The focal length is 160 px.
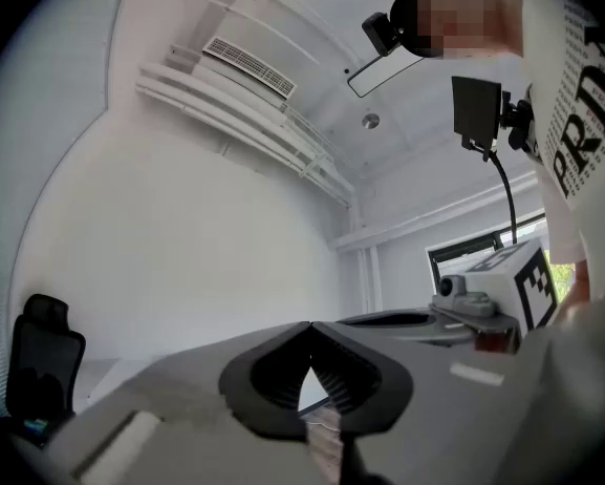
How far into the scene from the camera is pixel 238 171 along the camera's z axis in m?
1.815

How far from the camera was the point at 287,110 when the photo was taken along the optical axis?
1719 millimetres

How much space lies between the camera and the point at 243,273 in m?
1.537

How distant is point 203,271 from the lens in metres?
1.294

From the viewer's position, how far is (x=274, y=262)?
180.1 centimetres

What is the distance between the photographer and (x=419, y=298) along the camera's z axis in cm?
180.1

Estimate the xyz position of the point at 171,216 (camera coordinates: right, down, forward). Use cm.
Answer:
(-120.8, -23.1, 121.0)

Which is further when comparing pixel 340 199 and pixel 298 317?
pixel 340 199

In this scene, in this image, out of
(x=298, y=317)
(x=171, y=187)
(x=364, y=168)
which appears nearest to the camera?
(x=171, y=187)

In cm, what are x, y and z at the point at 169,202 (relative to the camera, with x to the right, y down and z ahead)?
(-126.3, -37.6, 122.0)

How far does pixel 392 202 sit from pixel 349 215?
2.453ft

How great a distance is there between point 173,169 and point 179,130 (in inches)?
24.69

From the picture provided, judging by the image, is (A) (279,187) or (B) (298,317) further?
(A) (279,187)

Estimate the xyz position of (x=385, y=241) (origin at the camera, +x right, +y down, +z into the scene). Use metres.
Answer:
(1.292, -0.004, 2.299)

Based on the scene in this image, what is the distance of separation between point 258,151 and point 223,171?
0.731 metres

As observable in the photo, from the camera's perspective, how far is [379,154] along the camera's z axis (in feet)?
7.938

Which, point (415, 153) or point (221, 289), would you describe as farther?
point (415, 153)

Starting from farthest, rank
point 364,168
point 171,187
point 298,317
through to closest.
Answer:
1. point 364,168
2. point 298,317
3. point 171,187

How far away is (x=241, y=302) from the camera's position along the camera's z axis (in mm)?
1431

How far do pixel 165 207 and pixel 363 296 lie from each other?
2.625 metres

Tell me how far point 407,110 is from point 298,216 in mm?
2323

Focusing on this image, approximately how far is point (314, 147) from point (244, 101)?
104.9 cm

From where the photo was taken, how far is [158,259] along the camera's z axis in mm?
1062
